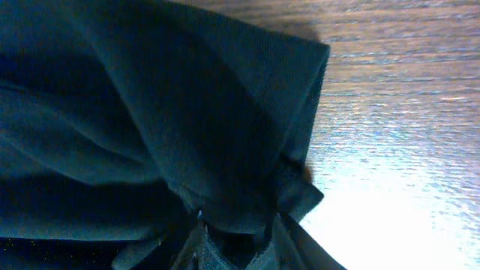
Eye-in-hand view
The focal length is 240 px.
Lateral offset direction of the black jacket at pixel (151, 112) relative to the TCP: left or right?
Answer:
Left
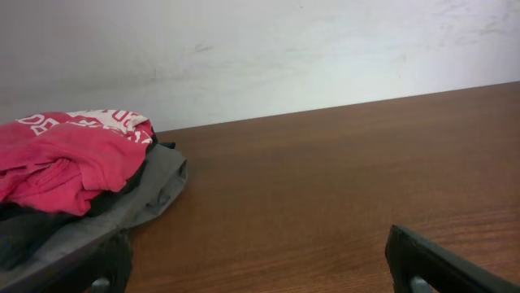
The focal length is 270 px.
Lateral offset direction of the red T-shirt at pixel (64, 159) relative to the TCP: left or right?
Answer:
Left
